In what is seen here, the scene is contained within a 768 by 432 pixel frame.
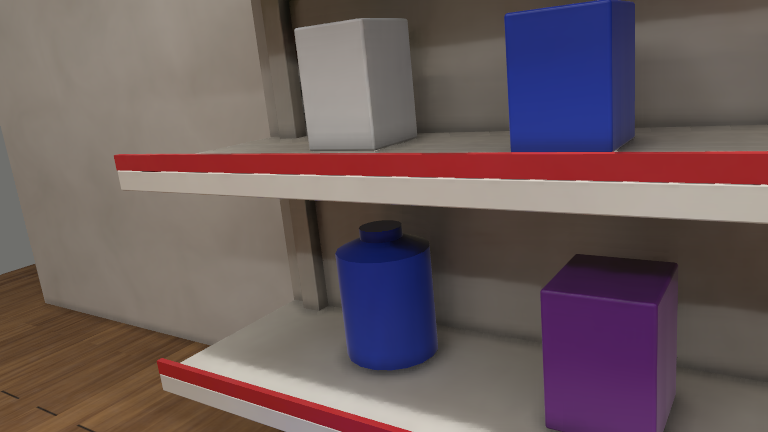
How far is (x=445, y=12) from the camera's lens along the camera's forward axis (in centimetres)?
128.8

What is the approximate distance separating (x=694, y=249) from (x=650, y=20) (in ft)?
1.410

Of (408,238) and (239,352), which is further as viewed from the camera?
(239,352)

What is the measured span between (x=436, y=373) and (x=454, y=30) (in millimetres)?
729

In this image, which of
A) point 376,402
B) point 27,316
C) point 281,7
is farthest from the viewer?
point 27,316

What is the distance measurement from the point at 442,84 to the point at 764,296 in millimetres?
749

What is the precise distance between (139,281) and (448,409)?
5.629 ft

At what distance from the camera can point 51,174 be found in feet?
8.563

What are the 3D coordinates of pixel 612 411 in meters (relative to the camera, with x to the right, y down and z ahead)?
(0.369, 0.316, 0.976)

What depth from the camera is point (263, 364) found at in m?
1.397

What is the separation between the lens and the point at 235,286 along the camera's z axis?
6.948ft

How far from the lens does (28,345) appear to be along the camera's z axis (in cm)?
246.4

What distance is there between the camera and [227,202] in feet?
6.649

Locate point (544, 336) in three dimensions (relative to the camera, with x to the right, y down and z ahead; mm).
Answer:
(268, 201, 1009)

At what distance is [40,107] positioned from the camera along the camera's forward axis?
2.519 m

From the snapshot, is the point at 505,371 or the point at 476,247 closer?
the point at 505,371

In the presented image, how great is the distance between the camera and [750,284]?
3.606ft

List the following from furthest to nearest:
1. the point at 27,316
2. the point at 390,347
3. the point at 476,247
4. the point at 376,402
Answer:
the point at 27,316 → the point at 476,247 → the point at 390,347 → the point at 376,402

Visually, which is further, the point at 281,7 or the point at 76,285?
the point at 76,285

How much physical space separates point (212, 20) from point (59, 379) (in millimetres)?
1364

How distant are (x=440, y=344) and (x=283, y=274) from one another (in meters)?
0.732

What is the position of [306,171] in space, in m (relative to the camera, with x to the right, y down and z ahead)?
(-0.127, -0.073, 0.991)

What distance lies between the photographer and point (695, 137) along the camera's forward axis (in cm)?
96.8
